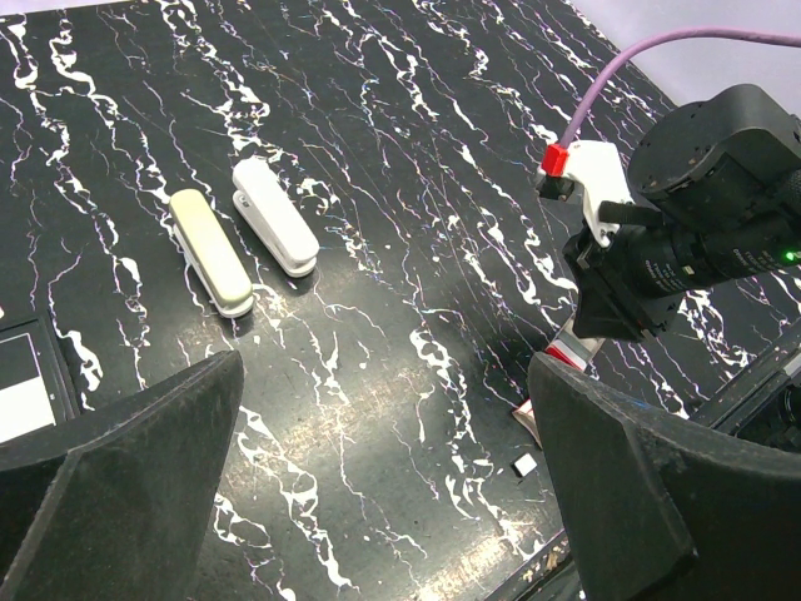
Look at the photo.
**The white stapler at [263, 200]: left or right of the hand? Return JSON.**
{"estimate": "left"}

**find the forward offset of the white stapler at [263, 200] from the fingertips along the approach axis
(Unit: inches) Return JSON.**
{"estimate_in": 9.9}

